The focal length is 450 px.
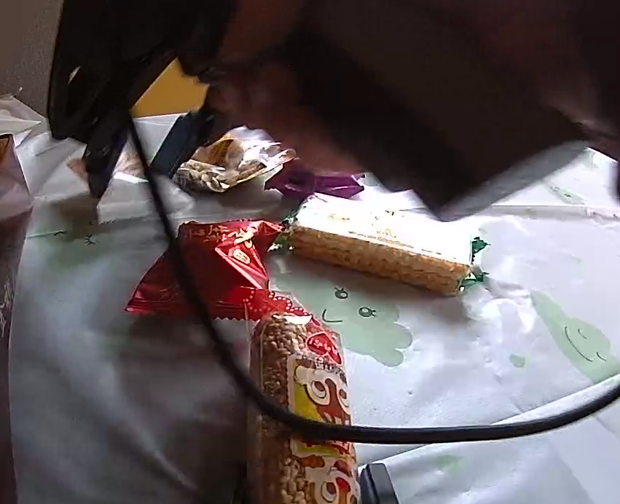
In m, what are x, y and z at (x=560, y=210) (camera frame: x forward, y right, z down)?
(0.353, 0.219, -0.047)

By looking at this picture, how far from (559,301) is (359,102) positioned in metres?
0.186

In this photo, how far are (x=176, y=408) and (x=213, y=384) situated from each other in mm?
16

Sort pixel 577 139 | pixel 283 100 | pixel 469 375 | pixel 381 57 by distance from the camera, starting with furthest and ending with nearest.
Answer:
pixel 469 375 > pixel 283 100 > pixel 381 57 > pixel 577 139

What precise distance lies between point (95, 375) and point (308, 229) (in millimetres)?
117

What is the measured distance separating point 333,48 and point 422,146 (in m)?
0.034

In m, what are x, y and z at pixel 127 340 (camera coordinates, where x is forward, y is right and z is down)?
(0.155, -0.068, 0.031)

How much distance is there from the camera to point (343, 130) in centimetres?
10.5

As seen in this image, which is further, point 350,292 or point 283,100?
point 350,292

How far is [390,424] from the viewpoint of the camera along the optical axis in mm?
138

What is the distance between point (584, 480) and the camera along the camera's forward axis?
121 millimetres

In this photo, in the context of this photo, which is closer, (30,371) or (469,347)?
(30,371)

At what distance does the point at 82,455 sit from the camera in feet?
0.361

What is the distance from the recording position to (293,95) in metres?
0.115

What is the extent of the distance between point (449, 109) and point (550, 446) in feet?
0.403

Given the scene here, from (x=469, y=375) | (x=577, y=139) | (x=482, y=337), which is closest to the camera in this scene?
(x=577, y=139)

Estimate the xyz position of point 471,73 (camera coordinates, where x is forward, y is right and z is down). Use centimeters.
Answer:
(8.2, 3.2, -3.8)

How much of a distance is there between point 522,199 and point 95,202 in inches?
12.77

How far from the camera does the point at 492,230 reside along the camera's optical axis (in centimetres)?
28.6

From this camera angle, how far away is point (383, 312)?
19.0cm

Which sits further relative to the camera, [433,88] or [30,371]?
[30,371]

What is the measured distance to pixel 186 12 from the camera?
119 mm

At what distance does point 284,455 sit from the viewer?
0.095 m
